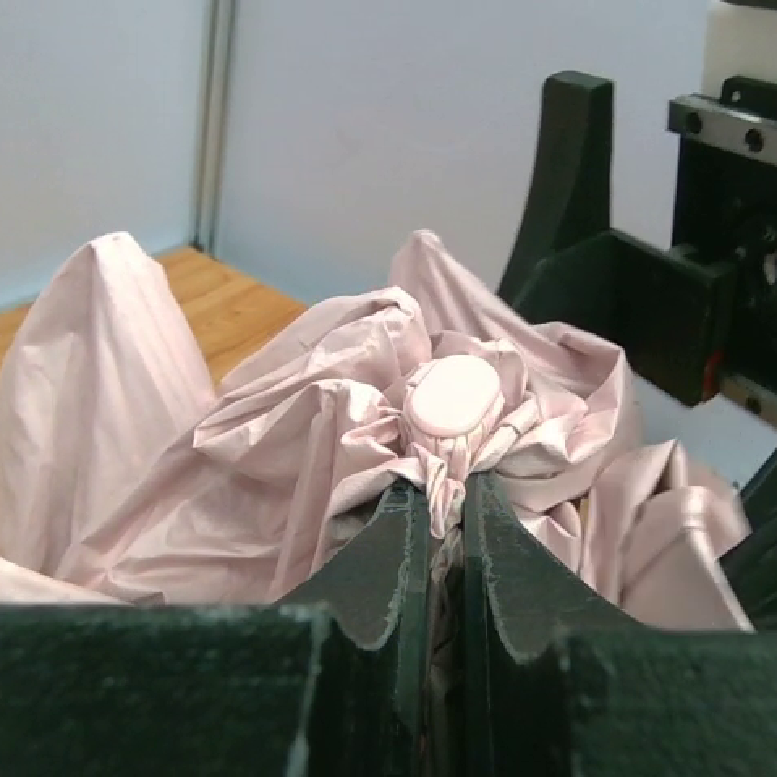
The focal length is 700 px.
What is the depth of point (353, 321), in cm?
16.0
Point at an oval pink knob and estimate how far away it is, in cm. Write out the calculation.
Pixel: (449, 403)
Edge pixels: (426, 375), (481, 418)
Size in pixels = sqrt((481 - 426)^2 + (418 - 375)^2) = 70 px
Real size: about 1.4 cm
Depth = focal length * real size / size in pixels = 700 * 1.4 / 70 = 14.0 cm
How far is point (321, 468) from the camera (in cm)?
14.0
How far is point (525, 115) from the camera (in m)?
0.755
